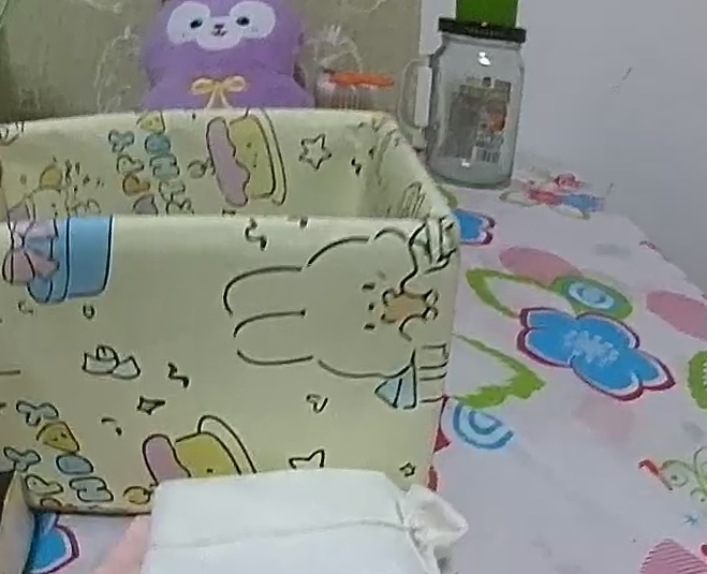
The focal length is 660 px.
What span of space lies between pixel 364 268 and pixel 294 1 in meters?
0.53

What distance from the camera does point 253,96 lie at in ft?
1.69

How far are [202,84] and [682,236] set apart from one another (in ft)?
1.83

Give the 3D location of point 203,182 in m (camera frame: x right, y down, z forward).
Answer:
(-0.065, -0.048, 0.287)

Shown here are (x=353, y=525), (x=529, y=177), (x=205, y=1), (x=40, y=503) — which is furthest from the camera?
(x=529, y=177)

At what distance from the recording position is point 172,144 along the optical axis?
280 millimetres

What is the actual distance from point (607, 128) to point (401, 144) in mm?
527

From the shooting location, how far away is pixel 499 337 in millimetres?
310

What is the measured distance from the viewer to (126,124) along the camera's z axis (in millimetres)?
275

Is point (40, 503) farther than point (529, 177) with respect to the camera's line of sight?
No

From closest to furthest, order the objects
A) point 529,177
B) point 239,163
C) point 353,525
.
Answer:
point 353,525 → point 239,163 → point 529,177

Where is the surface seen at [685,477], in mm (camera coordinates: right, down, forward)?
(130, 66, 226)

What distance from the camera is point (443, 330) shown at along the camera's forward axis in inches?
6.46

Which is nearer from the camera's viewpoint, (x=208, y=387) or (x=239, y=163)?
(x=208, y=387)

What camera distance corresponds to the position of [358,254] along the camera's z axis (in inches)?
5.97

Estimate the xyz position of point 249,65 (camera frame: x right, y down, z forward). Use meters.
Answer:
(-0.079, -0.183, 0.516)

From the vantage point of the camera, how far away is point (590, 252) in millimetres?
434

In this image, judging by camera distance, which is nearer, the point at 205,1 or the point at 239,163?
the point at 239,163

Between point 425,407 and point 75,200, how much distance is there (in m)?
0.20

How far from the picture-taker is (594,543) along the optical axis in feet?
0.63

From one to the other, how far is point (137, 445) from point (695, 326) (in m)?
0.32

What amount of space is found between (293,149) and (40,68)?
1.518 feet

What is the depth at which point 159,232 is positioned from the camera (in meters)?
0.15
